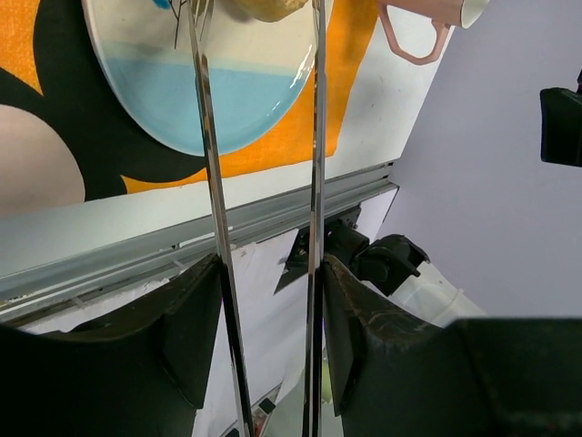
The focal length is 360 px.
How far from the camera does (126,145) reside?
0.745ft

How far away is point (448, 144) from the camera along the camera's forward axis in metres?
0.724

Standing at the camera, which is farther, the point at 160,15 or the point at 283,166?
the point at 283,166

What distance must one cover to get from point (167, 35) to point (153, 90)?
0.033 metres

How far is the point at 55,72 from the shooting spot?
0.584 feet

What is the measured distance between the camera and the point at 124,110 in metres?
0.214

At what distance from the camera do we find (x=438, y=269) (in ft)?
2.604

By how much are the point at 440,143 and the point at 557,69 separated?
0.217 meters

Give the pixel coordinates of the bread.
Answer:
(269,7)

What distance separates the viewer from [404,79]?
1.785 ft

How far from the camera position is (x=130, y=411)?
0.066 m

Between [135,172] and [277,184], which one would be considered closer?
[135,172]

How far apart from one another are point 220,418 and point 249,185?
49.3cm

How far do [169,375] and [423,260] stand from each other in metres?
0.503

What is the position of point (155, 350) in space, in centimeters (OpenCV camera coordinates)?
(-2.7, 2.7, 7.4)

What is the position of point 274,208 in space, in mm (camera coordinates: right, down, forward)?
(-12, -17, 434)

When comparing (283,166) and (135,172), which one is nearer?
(135,172)

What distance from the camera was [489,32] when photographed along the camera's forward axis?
0.640 metres
